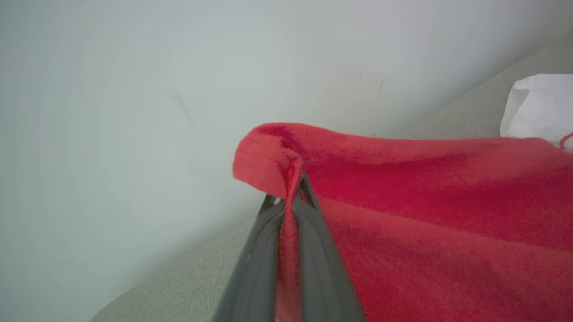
[request] In this picture, how far from the camera is the surface at [82, 261] (cm)? Answer in JSON.
[reply] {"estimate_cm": 36.3}
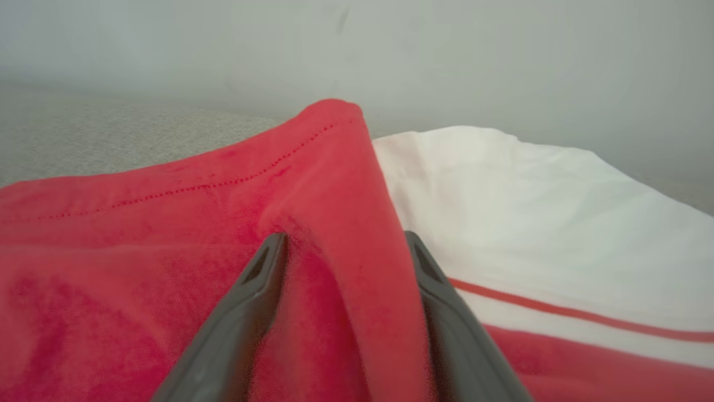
[request] In this picture, how far from the camera is the surface at [636, 99] (cm)? Answer in JSON.
[reply] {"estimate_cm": 22.6}
